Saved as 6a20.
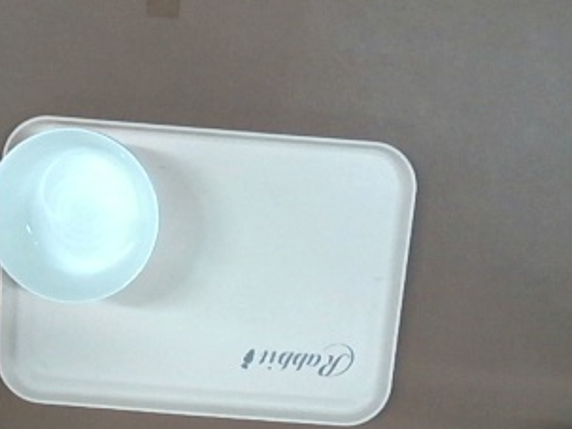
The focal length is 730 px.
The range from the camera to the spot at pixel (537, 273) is 58.6 centimeters.
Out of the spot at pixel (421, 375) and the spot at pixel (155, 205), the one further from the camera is the spot at pixel (421, 375).
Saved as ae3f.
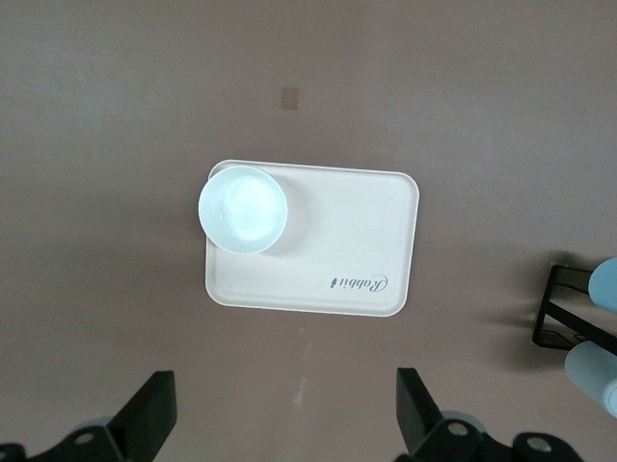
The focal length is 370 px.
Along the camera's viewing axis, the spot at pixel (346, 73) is 52.1 centimeters out.
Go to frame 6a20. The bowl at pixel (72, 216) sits 52.8 centimeters from the camera.
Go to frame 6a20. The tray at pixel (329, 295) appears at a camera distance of 56.9 centimeters.
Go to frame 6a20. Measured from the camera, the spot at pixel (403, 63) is 55.7 centimeters away.
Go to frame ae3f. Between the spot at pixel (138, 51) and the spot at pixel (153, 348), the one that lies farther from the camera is the spot at pixel (153, 348).
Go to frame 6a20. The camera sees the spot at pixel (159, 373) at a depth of 56.1 centimeters.
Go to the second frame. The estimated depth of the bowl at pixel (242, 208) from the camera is 54.1 centimeters.
